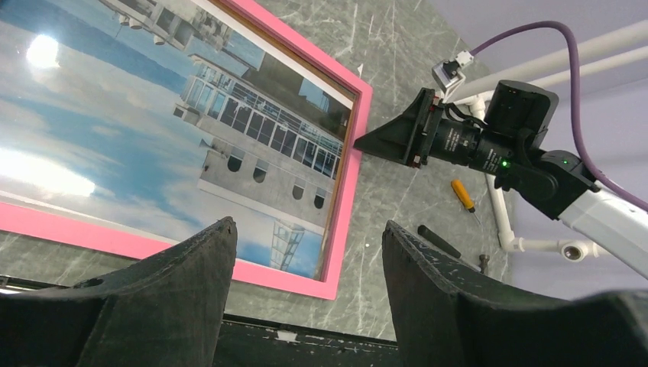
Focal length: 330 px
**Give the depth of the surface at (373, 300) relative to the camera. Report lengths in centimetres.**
Roughly 51.5 centimeters

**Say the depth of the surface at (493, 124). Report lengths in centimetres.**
Roughly 41.3 centimeters

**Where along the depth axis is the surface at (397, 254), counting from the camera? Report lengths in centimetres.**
Roughly 11.8 centimeters

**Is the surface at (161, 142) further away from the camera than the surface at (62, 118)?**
Yes

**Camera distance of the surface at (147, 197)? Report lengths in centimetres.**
Roughly 33.5 centimeters

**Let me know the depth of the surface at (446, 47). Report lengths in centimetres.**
Roughly 75.8 centimeters

